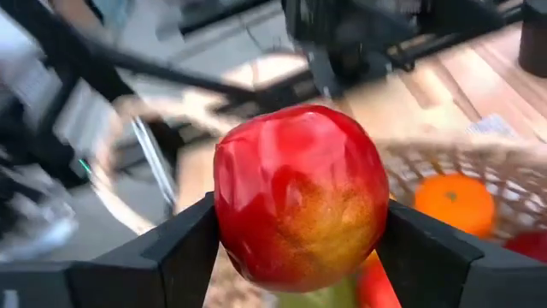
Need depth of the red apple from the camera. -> Close to 8cm.
